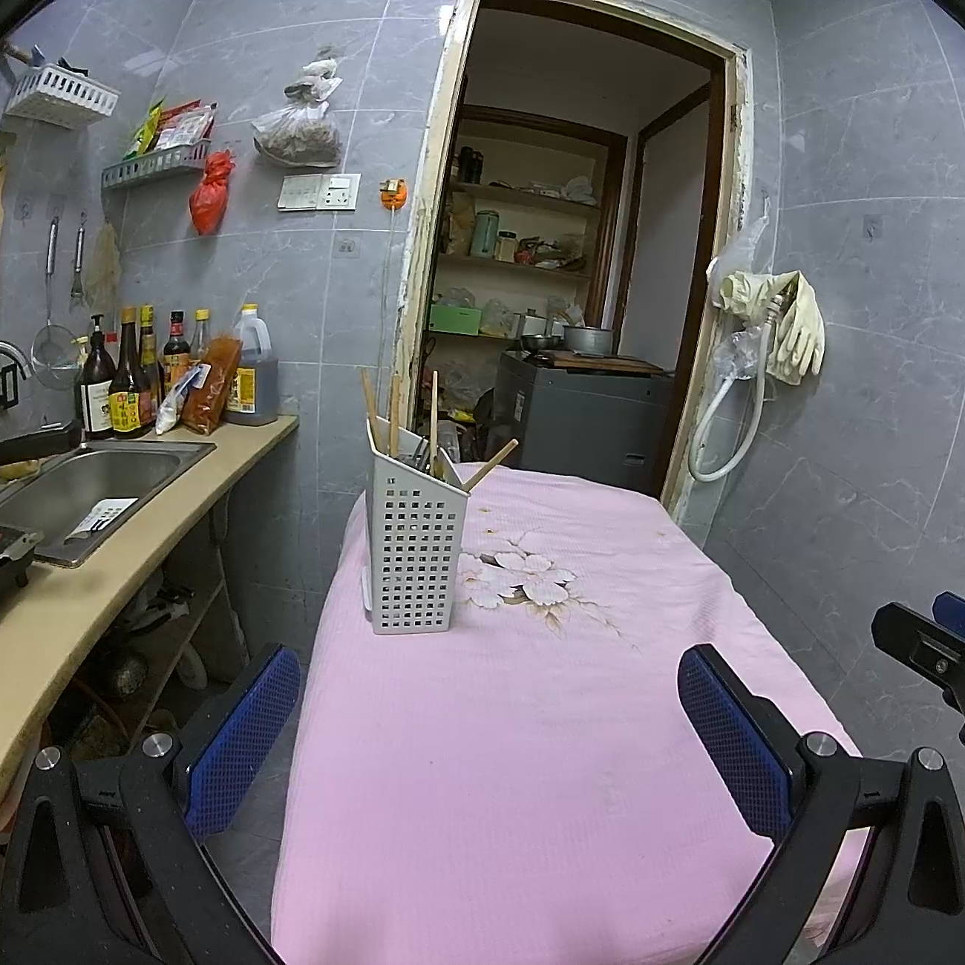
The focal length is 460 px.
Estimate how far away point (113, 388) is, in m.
0.654
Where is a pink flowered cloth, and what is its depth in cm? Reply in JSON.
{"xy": [506, 789], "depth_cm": 26.5}
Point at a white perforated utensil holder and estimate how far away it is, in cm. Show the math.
Position in the image: (416, 514)
Edges: (368, 528), (462, 528)
Span in pixels = 462 - 368 = 94 px
True span ≈ 7.3 cm
Distance from the camera = focal length · true span / span in pixels = 460 · 7.3 / 94 = 35.7 cm
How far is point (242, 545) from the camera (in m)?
1.047
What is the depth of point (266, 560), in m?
1.074
